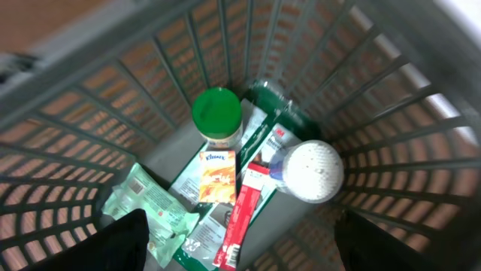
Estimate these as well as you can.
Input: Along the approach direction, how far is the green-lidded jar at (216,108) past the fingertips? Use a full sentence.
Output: Ignoring sideways offset, the green-lidded jar at (216,108) is ahead of the fingertips along the gripper's pointing direction by 0.236 metres.
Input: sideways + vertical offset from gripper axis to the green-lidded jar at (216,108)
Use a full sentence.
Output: Aligning the claw with the green-lidded jar at (216,108) in the end effector's frame takes 0.034 metres to the left and 0.038 metres down.
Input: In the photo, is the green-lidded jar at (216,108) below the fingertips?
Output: No.
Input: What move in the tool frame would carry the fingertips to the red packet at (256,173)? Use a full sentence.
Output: The hand-frame displacement from the fingertips to the red packet at (256,173) is 0.023 metres to the right, 0.147 metres down and 0.244 metres forward.
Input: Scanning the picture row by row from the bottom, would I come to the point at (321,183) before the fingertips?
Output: No.
